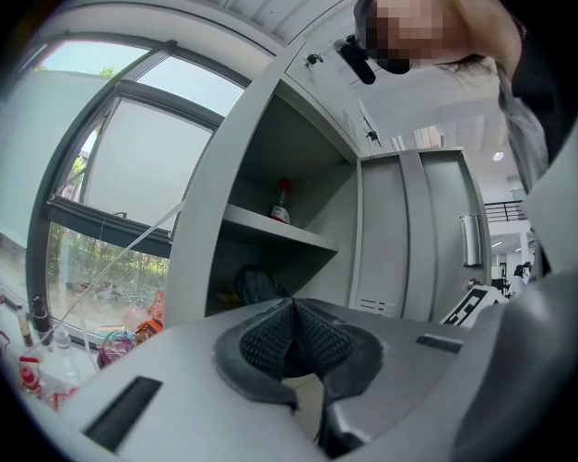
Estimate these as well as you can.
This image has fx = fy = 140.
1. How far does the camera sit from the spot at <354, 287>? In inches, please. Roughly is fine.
It's 9 in away.
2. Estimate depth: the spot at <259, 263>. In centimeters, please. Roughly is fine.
Around 54 cm.
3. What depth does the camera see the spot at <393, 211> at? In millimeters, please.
About 230 mm.
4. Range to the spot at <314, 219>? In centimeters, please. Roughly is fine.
39 cm.
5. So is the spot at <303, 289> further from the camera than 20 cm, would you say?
yes
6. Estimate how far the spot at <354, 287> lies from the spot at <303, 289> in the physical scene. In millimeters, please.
Best guess: 152 mm.
